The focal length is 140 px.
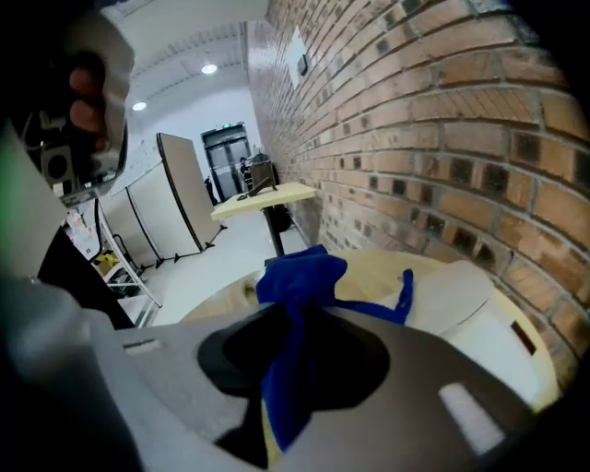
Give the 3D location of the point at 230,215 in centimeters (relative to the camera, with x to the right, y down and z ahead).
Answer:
(-37.4, -10.8, 73.6)

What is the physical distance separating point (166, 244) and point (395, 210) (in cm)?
290.3

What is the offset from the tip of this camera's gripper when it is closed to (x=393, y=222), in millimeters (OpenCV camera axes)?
(289, -88, 253)

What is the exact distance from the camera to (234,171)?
5069 mm

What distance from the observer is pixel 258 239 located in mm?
2014

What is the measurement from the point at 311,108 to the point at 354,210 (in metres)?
0.583

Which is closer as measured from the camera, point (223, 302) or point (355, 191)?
point (223, 302)

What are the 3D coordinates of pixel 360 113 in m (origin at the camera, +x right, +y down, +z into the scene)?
(0.194, -0.365, 0.321)

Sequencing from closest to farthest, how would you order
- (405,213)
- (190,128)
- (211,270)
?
1. (405,213)
2. (211,270)
3. (190,128)

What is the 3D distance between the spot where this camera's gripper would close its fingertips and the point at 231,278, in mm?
1458

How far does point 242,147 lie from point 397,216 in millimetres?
6116

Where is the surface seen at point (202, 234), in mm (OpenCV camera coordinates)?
(-1518, 3, 2000)

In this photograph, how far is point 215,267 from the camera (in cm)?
155.1

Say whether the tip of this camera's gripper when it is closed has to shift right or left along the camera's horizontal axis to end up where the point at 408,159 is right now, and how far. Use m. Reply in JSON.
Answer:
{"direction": "right", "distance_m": 0.267}

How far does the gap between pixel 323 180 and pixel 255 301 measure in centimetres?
72.0

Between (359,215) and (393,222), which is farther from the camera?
(359,215)

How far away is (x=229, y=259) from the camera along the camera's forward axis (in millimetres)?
1666

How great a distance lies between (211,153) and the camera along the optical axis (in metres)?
4.640

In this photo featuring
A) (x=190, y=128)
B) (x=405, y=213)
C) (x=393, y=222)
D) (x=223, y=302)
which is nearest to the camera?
(x=223, y=302)

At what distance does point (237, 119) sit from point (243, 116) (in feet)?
0.893

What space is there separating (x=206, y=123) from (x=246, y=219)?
4.912 metres

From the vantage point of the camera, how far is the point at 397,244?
0.361 m

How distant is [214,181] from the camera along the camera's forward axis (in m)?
4.974

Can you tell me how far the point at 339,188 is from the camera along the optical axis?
60.5cm

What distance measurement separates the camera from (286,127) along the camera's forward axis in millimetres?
1104

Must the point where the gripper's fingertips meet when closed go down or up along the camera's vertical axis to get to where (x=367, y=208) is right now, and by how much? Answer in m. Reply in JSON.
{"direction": "up", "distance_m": 0.144}

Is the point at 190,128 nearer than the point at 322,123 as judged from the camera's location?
No
